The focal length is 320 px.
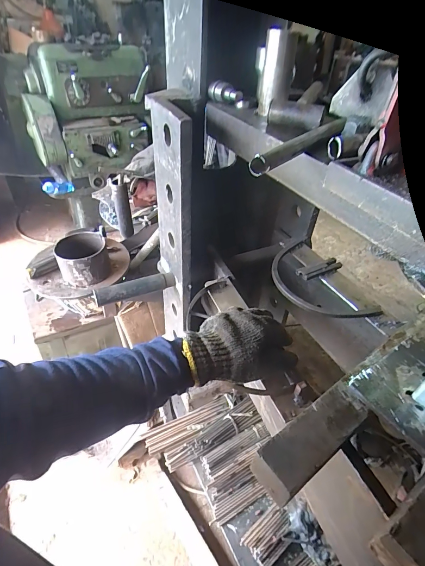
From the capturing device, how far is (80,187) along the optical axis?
232.6cm

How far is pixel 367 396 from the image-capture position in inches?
14.69

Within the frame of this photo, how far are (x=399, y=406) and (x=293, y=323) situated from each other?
1481 millimetres

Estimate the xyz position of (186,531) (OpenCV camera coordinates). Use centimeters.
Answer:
(-8.9, 84.2, 107.1)

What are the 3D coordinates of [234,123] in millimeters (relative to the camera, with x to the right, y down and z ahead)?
(31, -226, 446)

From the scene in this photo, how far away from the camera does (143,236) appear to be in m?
0.935

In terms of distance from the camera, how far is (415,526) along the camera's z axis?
0.937 feet

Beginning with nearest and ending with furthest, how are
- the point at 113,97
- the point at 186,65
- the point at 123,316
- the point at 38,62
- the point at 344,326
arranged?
the point at 186,65 < the point at 344,326 < the point at 123,316 < the point at 38,62 < the point at 113,97

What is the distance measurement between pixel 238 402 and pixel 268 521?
0.306m

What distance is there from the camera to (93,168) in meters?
2.189

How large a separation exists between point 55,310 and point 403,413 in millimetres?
1093

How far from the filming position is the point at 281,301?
0.871 meters

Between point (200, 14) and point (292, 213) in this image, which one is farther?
point (292, 213)

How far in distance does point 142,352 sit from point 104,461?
1.145m

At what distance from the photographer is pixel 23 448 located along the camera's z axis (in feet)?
0.933

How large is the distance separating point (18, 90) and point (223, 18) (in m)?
1.910

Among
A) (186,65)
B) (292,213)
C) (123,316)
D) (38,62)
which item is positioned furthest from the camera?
(38,62)

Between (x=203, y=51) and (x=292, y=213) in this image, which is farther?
(x=292, y=213)

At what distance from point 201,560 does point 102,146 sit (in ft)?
7.053

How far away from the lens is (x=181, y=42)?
20.17 inches

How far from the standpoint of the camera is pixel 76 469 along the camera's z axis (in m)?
1.238

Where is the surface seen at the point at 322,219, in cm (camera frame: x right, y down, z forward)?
(89.9, -52.2, 258.3)

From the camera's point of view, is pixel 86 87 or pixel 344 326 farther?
pixel 86 87
